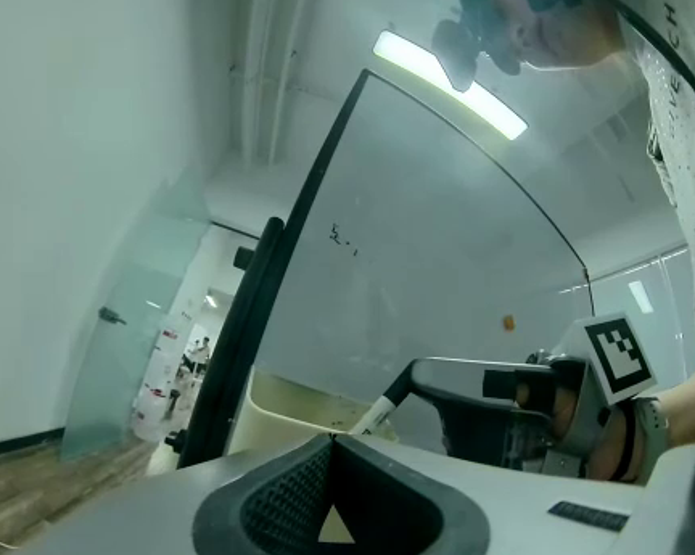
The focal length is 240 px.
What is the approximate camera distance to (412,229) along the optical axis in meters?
0.391

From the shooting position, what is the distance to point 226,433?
0.587 ft

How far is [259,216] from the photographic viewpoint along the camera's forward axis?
2.612m

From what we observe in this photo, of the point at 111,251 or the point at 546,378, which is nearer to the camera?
the point at 546,378

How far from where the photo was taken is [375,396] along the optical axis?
26.5cm

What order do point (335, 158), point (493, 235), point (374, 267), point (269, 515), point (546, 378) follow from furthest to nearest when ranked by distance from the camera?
point (493, 235) > point (335, 158) > point (374, 267) > point (546, 378) > point (269, 515)

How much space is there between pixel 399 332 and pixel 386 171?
27.6 centimetres

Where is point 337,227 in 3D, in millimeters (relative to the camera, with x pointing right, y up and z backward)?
(-13, 66, -322)

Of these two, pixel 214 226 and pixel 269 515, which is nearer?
pixel 269 515

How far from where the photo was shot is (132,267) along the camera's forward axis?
1.433 meters

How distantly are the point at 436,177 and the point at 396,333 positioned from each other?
354 mm

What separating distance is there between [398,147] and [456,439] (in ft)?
1.608

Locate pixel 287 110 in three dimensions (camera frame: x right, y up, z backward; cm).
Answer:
(-61.6, 184.2, -240.6)

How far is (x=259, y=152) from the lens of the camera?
2716mm

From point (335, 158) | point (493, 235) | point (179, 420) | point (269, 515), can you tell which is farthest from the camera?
point (179, 420)

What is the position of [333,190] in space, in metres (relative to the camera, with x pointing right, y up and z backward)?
(-0.018, 0.124, -0.343)

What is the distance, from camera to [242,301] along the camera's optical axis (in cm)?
22.7

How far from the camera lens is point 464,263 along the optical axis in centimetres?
42.8

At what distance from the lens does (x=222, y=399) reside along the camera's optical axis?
0.620 feet

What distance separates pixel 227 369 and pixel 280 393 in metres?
0.067

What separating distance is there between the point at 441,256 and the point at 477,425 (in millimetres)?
294

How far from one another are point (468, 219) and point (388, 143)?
0.727 feet

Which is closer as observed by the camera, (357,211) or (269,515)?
(269,515)
